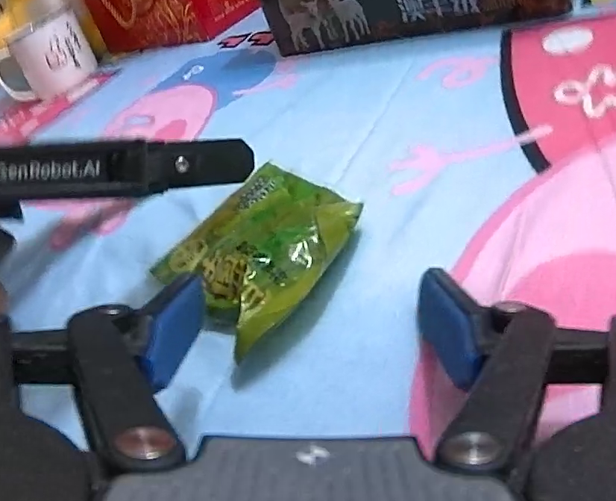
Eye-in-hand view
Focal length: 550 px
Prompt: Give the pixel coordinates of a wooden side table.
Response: Not in the image

Prompt: Give the pixel coordinates of the cartoon-print sheet.
Response: [374, 136]

Prompt: Where in the image can you see the white mug?
Response: [50, 50]

Prompt: Give an estimate of the distance between the spot at pixel [232, 16] and the spot at pixel [559, 119]. A rough figure will do. Don't use digits.
Response: Thirty-nine centimetres

Prompt: The spot at pixel [451, 8] to the green snack packet near [266, 244], how far? A rough figure will do. Don't use digits.
Response: Nineteen centimetres

